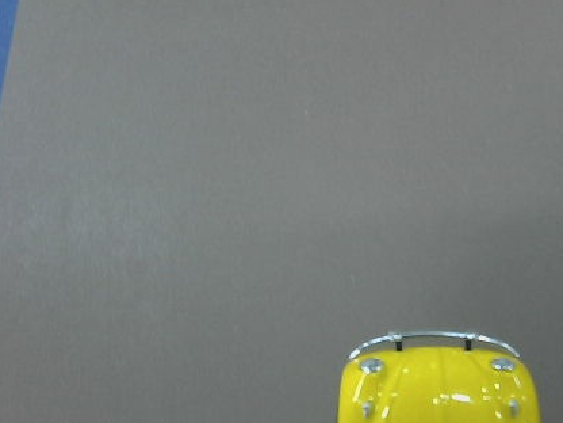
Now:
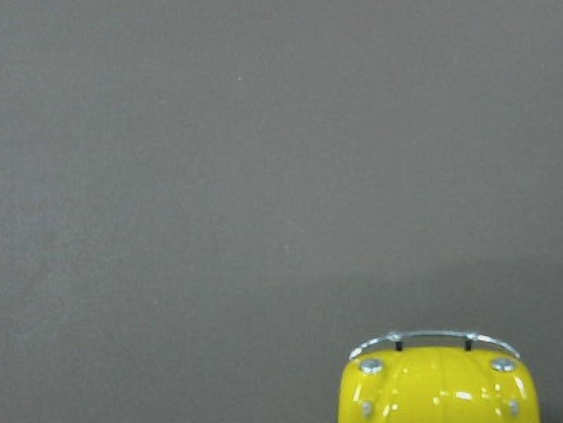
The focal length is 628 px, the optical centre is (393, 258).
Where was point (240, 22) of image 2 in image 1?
[302, 42]
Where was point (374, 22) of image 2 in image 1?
[427, 39]
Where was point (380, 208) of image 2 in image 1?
[431, 221]
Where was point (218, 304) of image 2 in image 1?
[285, 309]
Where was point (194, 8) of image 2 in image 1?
[260, 29]
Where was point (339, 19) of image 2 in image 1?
[394, 37]
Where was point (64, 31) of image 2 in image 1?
[144, 54]
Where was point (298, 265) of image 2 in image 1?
[356, 274]
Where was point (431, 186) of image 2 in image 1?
[478, 200]
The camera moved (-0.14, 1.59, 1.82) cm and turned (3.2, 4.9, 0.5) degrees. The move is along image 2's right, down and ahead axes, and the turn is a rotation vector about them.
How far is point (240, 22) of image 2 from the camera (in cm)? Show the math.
Same point in image 1: (302, 42)
Lens distortion: small
With the camera's turn undone = (302, 42) rotated by (-3.2, -4.9, -0.5) degrees = (247, 78)
Disparity in y = 78 - 22 = 56 px
Pixels from centre = 78 - 258 = -180 px
Depth = (focal length * move down - pixels from centre * move ahead) / disparity = (628 * 1.59 - (-180) * 1.82) / 56 = (998.52 - (-327.6)) / 56 = 1326.12 / 56 = 23.7 cm
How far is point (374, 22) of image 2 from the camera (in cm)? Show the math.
Same point in image 1: (427, 39)
Lens distortion: small
With the camera's turn undone = (427, 39) rotated by (-3.2, -4.9, -0.5) degrees = (371, 78)
Disparity in y = 78 - 22 = 56 px
Pixels from centre = 78 - 258 = -180 px
Depth = (focal length * move down - pixels from centre * move ahead) / disparity = (628 * 1.59 - (-180) * 1.82) / 56 = (998.52 - (-327.6)) / 56 = 1326.12 / 56 = 23.7 cm
